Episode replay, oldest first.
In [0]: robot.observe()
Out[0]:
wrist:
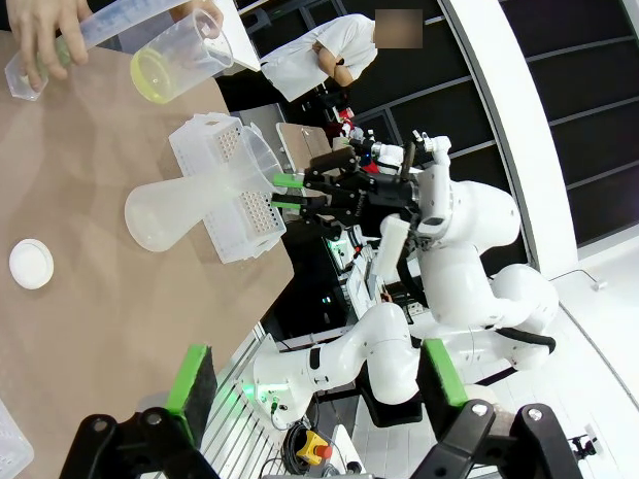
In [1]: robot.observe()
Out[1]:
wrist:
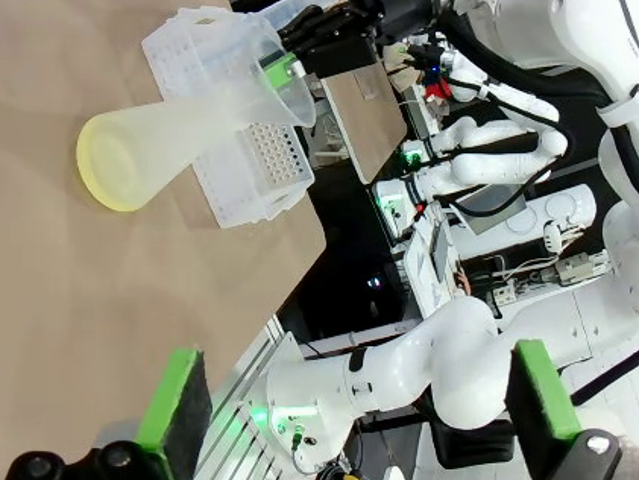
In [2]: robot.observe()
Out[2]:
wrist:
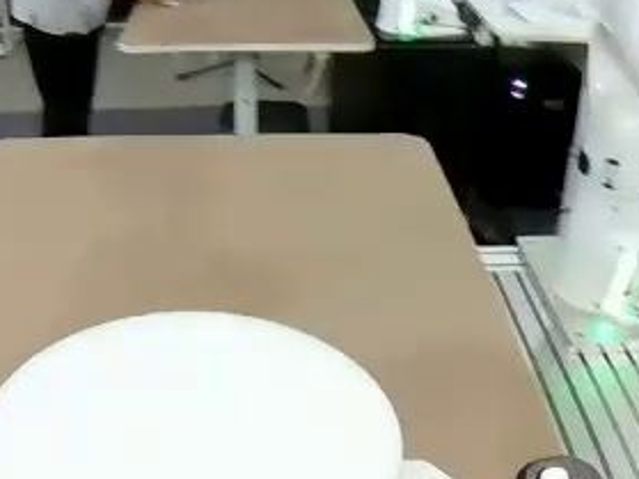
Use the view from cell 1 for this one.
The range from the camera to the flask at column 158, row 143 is 0.49 metres.
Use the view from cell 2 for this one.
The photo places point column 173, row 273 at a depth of 0.77 metres.
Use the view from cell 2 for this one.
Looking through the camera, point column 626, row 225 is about 0.90 metres away.
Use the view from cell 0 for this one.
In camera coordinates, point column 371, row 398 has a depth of 2.36 metres.
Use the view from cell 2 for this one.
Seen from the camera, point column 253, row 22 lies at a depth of 1.96 metres.
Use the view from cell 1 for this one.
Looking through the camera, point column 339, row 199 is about 2.02 metres away.
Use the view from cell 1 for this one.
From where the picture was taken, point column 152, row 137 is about 0.49 metres away.
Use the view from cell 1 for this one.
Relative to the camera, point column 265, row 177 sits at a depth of 0.87 metres.
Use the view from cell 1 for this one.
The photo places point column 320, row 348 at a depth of 2.14 metres.
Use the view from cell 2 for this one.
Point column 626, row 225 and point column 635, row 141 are 0.10 metres apart.
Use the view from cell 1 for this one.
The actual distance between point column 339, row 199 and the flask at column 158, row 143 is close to 1.55 metres.
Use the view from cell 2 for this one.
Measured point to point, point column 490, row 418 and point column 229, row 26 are 1.51 metres apart.
